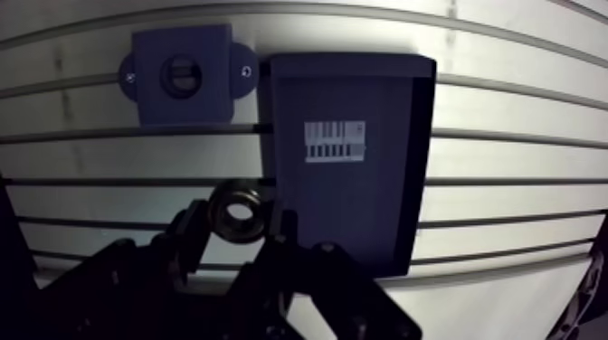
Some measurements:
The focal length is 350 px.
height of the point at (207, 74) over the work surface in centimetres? approximately 2.6 cm
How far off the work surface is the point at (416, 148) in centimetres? approximately 1.7 cm
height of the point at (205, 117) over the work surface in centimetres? approximately 2.6 cm
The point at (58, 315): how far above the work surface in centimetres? approximately 21.6 cm
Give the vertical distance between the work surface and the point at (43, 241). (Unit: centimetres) approximately 0.0 cm
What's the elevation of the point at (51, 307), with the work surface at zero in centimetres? approximately 21.5 cm
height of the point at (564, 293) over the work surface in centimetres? approximately 1.6 cm
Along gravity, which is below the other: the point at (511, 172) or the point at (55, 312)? the point at (511, 172)
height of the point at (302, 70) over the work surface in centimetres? approximately 3.2 cm
